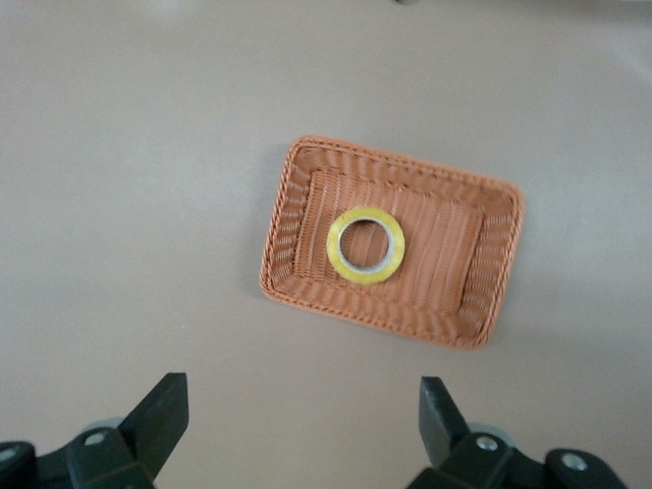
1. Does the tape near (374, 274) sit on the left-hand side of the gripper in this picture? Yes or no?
No.
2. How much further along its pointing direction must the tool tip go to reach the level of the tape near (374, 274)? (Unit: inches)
16.6
